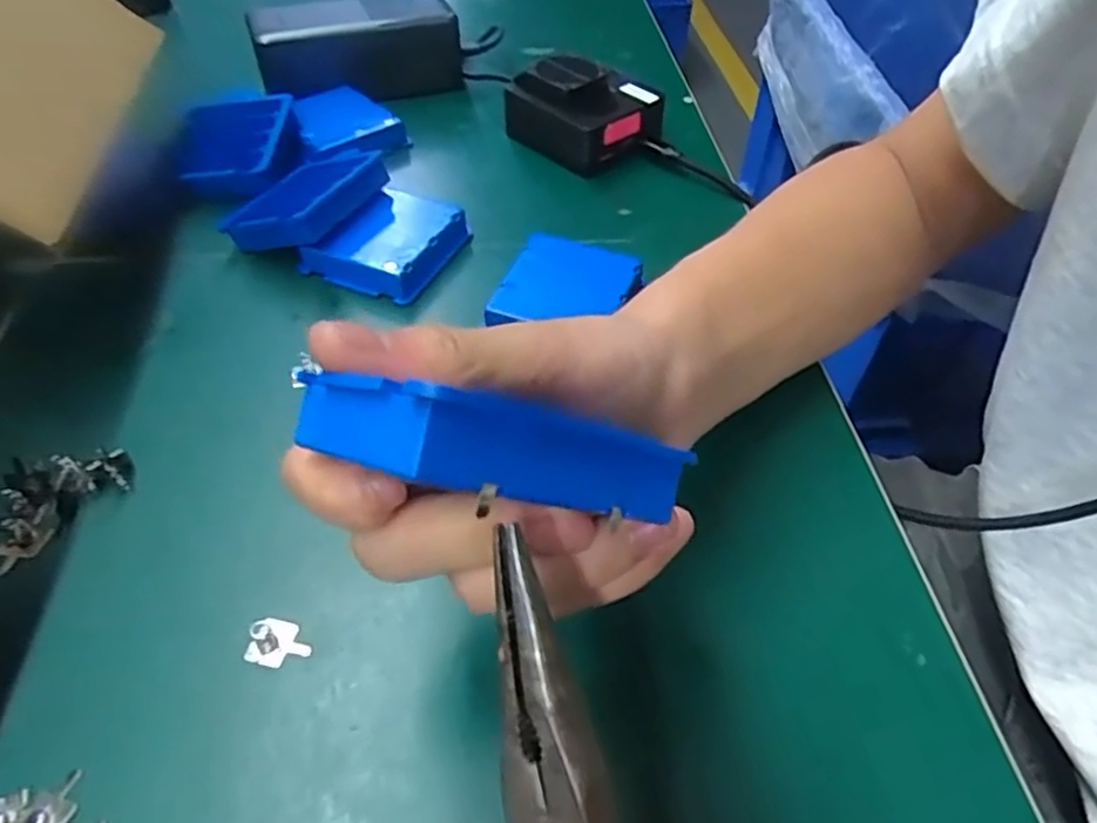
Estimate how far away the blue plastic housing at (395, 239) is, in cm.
37.2
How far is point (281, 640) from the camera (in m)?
0.233
